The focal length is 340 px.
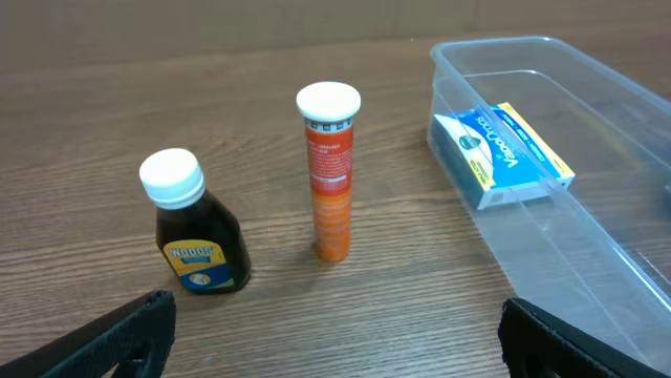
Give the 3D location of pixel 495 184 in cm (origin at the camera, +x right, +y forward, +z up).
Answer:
(11.3, 24.1, 0.4)

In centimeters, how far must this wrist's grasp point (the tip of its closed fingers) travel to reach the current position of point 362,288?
16.3

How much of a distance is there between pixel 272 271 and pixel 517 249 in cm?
17.8

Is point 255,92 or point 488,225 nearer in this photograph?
point 488,225

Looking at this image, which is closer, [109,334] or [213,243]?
[109,334]

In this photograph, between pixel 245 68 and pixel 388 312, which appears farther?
pixel 245 68

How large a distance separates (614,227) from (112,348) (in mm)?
362

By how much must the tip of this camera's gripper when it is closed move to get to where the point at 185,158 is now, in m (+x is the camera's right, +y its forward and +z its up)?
(-0.082, 0.090, 0.051)

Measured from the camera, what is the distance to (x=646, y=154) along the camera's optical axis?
0.871 feet

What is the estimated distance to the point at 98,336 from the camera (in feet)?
0.22

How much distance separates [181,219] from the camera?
19.0 cm

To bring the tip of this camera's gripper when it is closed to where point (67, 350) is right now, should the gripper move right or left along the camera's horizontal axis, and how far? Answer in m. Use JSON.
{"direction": "left", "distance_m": 0.048}

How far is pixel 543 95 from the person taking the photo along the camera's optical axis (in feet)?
1.12

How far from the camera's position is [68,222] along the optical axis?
0.980ft

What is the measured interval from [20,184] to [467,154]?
16.62 inches

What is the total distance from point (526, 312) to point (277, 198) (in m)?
0.26

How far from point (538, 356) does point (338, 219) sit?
16.1cm

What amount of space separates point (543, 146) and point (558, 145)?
2.19 inches

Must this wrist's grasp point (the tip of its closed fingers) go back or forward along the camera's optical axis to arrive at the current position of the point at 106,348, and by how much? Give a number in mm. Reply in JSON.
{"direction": "back", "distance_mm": 27}

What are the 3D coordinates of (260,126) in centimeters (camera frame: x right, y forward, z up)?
(-9.0, 40.2, 7.5)

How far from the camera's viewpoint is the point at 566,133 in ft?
1.08

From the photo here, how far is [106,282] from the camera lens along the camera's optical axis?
25.5cm

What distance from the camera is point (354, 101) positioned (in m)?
0.18

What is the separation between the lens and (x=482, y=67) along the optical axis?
332 mm

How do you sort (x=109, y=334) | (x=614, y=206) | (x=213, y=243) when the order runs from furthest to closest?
(x=614, y=206) → (x=213, y=243) → (x=109, y=334)

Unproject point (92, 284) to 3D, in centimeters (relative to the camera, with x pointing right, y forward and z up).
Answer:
(-18.5, 25.5, -7.1)

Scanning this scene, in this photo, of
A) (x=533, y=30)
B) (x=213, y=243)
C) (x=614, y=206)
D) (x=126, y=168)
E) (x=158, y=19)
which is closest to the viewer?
(x=213, y=243)
